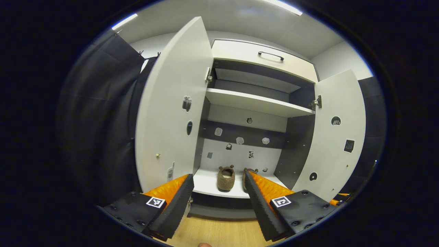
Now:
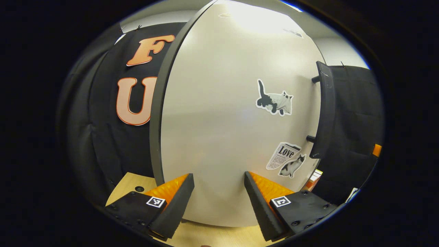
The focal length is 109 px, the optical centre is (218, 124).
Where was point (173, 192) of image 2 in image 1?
on the gripper
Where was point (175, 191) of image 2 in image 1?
on the gripper
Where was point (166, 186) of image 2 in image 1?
on the gripper
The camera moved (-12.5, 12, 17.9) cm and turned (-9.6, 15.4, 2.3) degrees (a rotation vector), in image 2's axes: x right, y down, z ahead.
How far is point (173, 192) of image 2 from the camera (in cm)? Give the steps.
Match in image 1: it moves with the camera, so can't triangulate
Estimated depth ≈ 8.7 cm
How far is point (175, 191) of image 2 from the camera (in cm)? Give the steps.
Match in image 1: it moves with the camera, so can't triangulate
Estimated depth ≈ 8.9 cm
